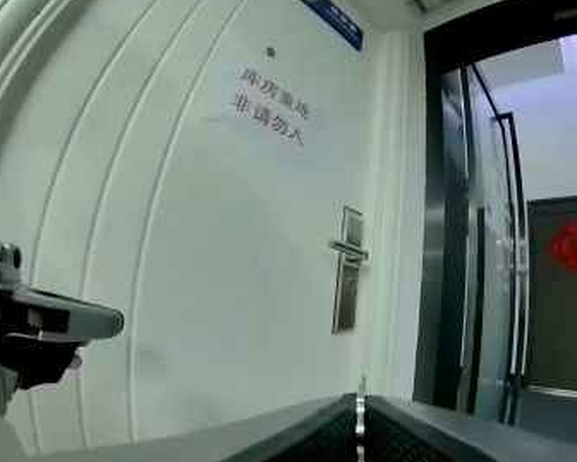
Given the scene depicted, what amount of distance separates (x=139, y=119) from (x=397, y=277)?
70.9 centimetres

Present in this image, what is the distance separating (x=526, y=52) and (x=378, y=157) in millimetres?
4030

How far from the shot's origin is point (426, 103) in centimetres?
104.0

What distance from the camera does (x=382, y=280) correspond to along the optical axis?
68.8cm

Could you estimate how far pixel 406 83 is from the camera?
938 mm

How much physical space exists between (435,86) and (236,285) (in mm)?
1226

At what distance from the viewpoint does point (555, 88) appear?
7.474 feet

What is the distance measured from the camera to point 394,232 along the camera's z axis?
2.402 ft

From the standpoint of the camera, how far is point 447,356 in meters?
0.700

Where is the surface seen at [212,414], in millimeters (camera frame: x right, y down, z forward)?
(-157, 322, 412)

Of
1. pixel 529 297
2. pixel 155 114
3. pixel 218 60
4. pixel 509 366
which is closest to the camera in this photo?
pixel 155 114

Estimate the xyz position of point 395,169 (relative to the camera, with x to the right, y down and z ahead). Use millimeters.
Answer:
(333, -208, 784)

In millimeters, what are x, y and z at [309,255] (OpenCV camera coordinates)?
(48, 55, 602)

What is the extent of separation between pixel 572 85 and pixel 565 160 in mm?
1276

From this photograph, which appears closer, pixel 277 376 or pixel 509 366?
pixel 277 376

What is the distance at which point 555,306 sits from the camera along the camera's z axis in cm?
181.3

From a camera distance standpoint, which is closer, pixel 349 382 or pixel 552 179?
pixel 349 382

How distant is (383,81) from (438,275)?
2.431 feet

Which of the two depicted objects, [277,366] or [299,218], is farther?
[299,218]

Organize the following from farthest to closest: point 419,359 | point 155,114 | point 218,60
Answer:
point 419,359 → point 218,60 → point 155,114

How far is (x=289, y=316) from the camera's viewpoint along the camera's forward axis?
0.544 meters

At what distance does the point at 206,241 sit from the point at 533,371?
3469 mm

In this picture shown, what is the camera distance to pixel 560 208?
6.677ft
